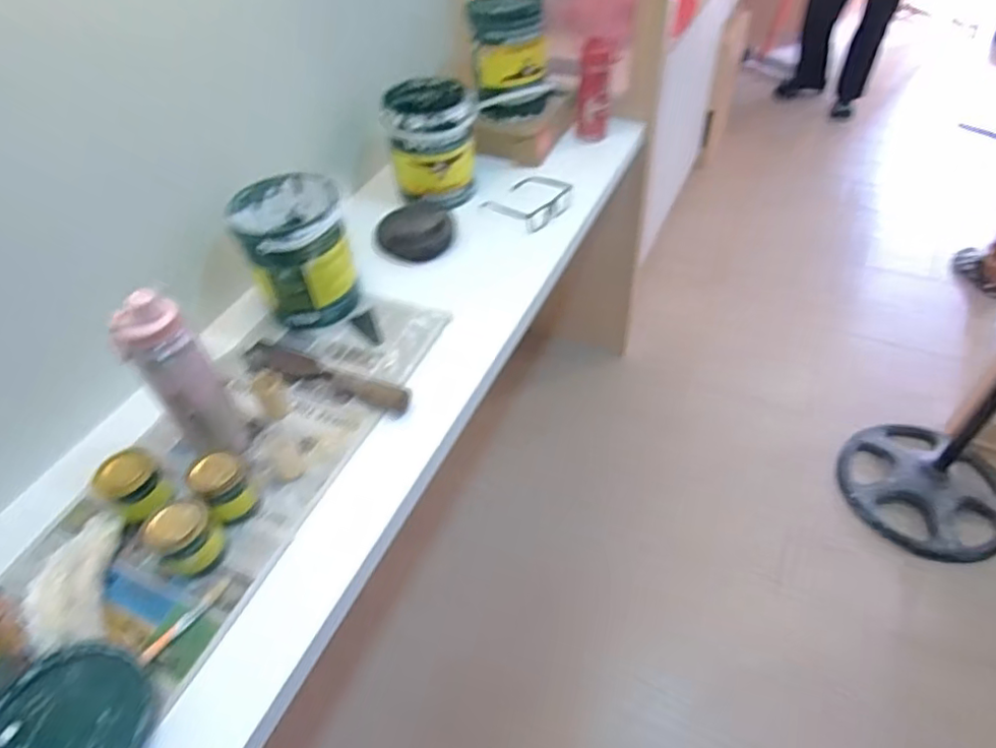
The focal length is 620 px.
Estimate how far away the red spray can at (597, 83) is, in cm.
135.3
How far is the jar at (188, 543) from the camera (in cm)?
75.3
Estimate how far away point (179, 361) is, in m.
0.765
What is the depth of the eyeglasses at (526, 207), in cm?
125.4
